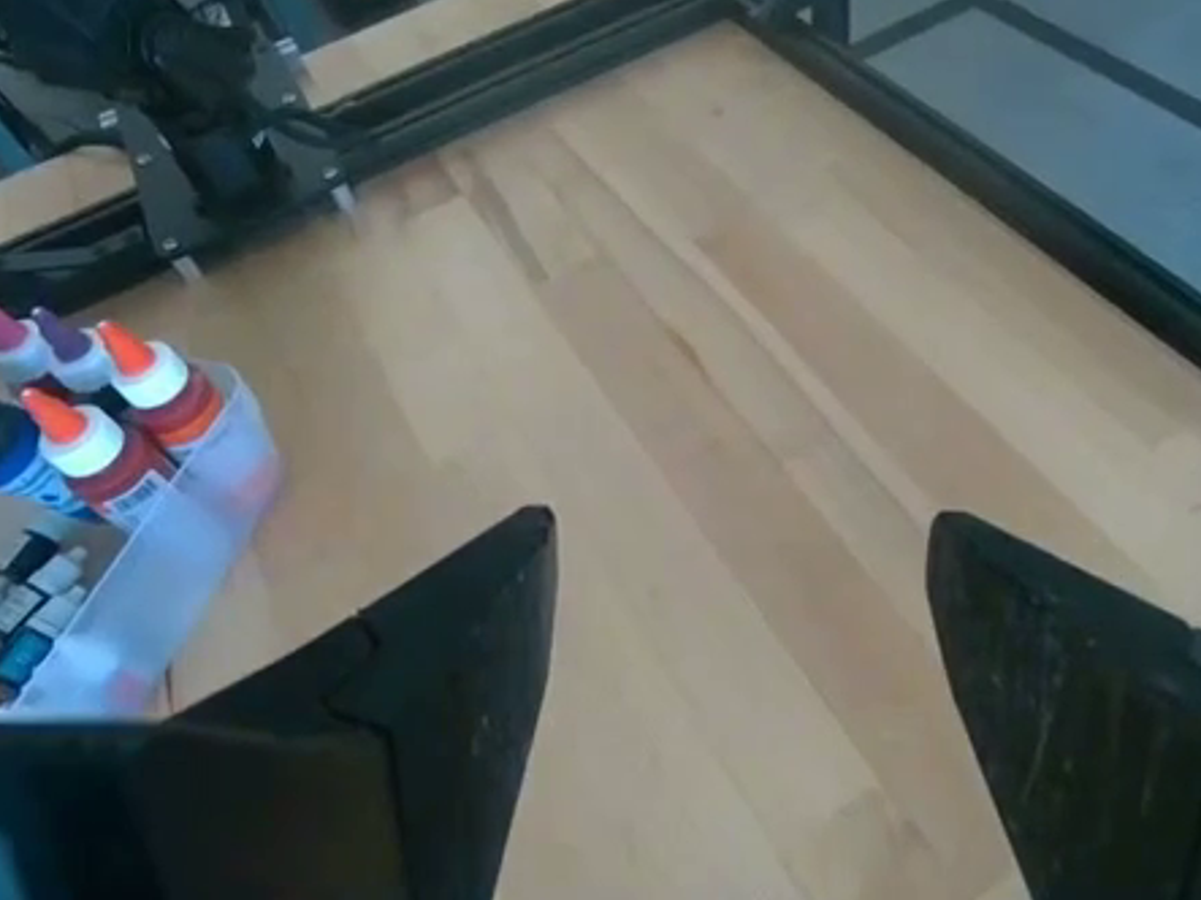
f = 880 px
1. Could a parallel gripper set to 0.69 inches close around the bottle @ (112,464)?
nope
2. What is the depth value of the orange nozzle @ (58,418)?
about 13.7 inches
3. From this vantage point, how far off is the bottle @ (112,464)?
about 14.3 inches
